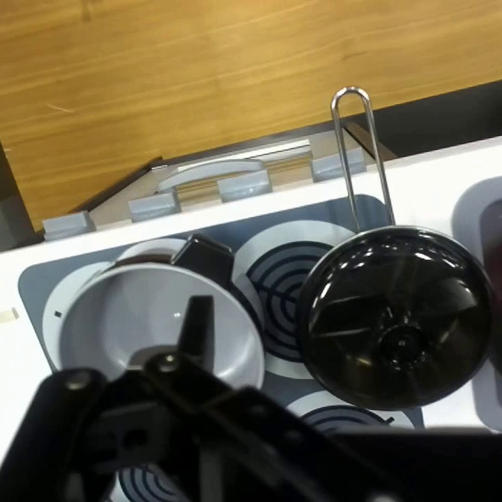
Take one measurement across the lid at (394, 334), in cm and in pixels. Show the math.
Actual size ≈ 11.4 cm
Opposite edges: (394, 226), (394, 408)
Size in pixels = 408 - 226 = 182 px
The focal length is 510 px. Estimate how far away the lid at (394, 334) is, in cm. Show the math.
Distance from the camera = focal length · actual size / size in pixels = 510 · 11.4 / 182 = 31.9 cm
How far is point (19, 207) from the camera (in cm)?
102.6
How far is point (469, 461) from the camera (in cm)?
8.9
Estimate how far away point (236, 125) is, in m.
0.803
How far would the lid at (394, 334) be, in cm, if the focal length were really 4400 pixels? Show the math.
Distance from the camera = focal length · actual size / size in pixels = 4400 · 11.4 / 182 = 275.6 cm
